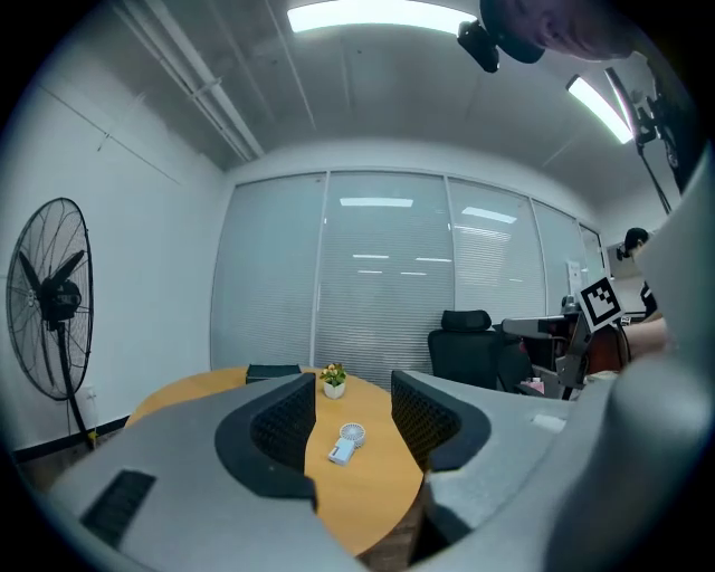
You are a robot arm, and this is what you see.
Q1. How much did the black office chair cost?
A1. Can't tell from the photo

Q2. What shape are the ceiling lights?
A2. Long and rectangular

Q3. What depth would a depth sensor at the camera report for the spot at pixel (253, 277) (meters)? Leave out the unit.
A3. 1.38

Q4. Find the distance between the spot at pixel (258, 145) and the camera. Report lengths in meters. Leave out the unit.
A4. 1.40

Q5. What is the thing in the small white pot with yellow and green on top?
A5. A small potted plant

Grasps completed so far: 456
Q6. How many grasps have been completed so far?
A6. So far, 456 grasps have been completed.

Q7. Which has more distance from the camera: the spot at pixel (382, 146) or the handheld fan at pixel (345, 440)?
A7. spot at pixel (382, 146)

